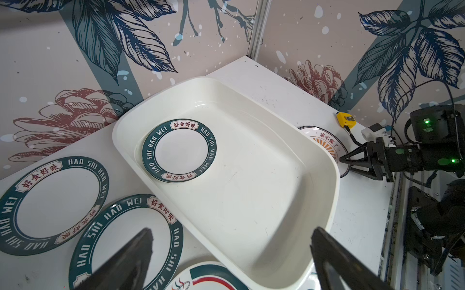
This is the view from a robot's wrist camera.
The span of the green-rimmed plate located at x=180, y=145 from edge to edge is 7.1 inches.
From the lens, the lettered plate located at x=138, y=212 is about 13.2 inches away.
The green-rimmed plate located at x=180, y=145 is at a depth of 16.9 inches.
